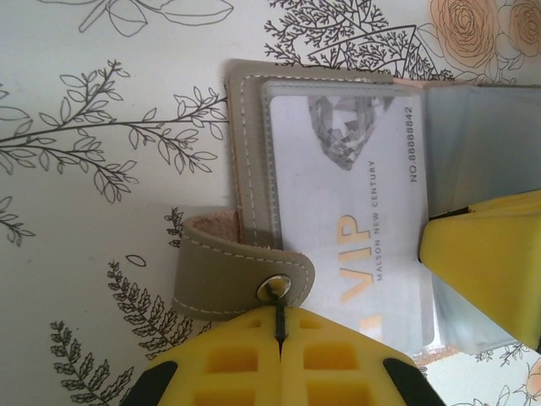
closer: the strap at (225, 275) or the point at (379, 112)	The strap at (225, 275).
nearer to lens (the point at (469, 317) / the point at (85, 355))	The point at (85, 355).
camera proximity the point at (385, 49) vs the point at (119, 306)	The point at (119, 306).
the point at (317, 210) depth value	10 centimeters.
